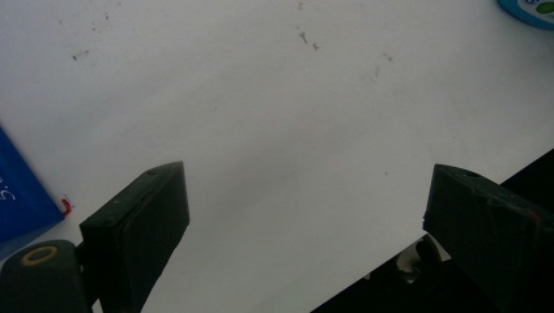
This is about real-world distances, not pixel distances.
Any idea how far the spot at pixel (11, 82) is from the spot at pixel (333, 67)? 20.2 centimetres.
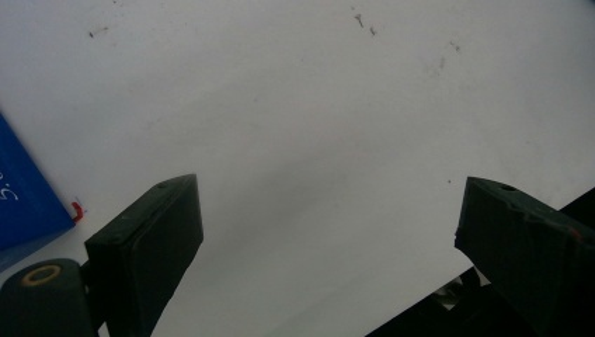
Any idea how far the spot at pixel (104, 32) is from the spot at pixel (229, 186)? 10.4 centimetres.
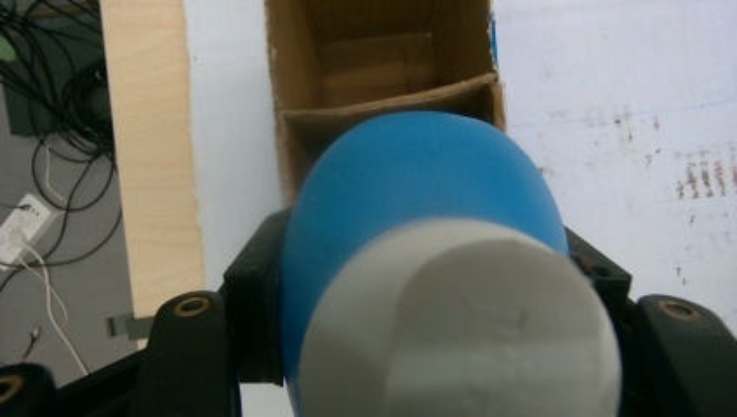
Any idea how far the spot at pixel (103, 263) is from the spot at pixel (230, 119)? 96.6 centimetres.
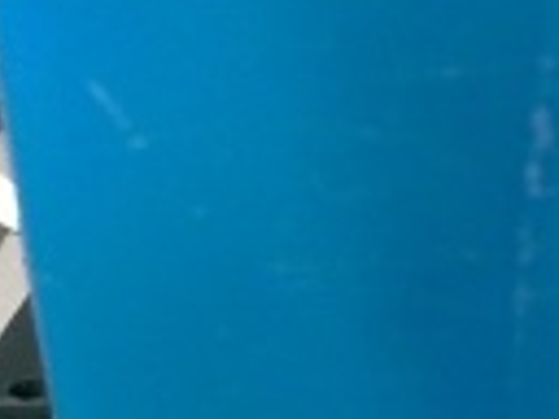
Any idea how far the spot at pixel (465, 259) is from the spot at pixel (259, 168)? 1.1 centimetres.
